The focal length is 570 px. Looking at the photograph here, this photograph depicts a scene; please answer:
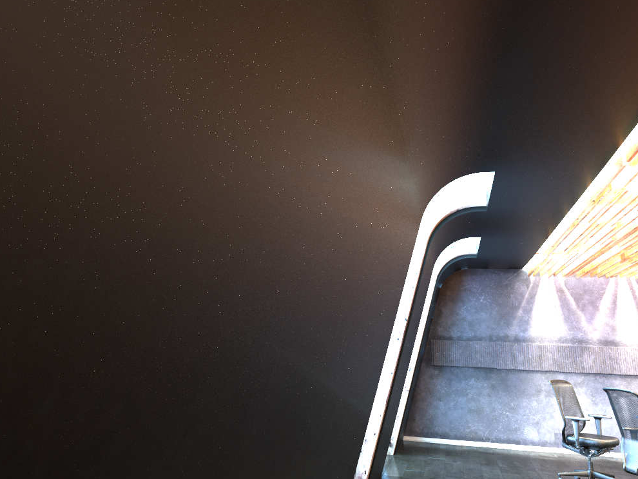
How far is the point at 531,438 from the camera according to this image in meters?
10.3

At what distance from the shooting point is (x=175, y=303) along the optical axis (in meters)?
1.16

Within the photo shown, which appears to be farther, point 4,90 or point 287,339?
point 287,339

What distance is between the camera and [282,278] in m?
1.77

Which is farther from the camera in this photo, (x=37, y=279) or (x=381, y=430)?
(x=381, y=430)

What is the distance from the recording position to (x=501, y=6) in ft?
8.33

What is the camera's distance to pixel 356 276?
9.39 ft

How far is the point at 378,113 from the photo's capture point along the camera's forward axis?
2433 millimetres

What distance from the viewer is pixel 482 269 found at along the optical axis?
36.1ft

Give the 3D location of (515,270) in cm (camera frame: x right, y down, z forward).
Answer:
(371, 57, 1087)

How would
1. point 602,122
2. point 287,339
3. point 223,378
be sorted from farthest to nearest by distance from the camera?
1. point 602,122
2. point 287,339
3. point 223,378

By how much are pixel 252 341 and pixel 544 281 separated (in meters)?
10.1

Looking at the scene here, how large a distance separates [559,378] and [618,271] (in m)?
2.18

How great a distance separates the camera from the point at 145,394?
1157 millimetres

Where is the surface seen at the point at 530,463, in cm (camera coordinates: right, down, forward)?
(315, 330, 904)

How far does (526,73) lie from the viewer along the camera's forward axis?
318 centimetres

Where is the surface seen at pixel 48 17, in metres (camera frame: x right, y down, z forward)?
(-0.33, -0.27, 0.65)

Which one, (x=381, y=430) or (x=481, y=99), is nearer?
(x=481, y=99)

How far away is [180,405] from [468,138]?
11.0 ft

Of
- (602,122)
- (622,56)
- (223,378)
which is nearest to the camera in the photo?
(223,378)

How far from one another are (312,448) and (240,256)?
5.81ft

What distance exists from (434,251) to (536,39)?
456cm

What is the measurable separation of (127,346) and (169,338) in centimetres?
15
